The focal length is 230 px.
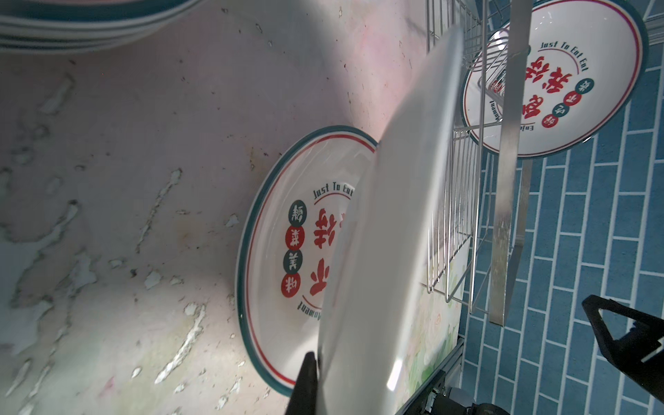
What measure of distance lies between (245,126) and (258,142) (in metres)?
0.011

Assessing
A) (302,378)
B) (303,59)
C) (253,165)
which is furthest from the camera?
(303,59)

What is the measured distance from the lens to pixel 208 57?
12.4cm

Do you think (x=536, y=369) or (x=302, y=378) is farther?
(x=536, y=369)

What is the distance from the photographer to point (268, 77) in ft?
0.497

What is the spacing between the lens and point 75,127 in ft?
0.304

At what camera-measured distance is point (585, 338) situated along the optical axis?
545 mm

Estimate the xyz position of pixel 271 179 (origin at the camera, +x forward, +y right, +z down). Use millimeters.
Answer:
(136, -30, -26)

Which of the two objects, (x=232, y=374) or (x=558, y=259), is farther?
(x=558, y=259)

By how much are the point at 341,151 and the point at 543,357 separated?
779mm

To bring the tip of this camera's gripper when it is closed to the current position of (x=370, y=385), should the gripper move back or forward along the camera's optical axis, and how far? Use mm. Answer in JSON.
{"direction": "back", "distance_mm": 36}

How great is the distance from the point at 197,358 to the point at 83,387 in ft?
0.155

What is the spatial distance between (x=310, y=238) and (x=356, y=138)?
83mm

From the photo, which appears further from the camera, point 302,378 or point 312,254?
point 312,254

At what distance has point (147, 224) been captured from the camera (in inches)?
4.43

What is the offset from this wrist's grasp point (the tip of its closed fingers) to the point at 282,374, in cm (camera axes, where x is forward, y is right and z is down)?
(6.2, -2.7, 4.1)

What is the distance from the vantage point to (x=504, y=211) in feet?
0.759

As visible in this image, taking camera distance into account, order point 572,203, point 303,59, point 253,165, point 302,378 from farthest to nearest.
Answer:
1. point 572,203
2. point 303,59
3. point 253,165
4. point 302,378

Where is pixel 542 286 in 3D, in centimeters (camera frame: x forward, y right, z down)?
(60.1, 56.9, 14.4)

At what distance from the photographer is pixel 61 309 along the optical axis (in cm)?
9.4

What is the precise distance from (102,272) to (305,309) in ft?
0.414

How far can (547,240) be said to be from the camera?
23.51 inches

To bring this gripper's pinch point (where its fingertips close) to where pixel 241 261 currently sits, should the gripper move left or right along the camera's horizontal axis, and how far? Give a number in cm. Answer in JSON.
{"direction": "left", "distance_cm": 4.5}

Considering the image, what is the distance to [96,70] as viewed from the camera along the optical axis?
9.5 centimetres

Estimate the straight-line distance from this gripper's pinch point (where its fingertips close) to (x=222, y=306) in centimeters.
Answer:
7.9

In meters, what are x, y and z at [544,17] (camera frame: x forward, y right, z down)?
(0.336, 0.317, -0.282)

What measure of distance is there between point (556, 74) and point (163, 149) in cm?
52.8
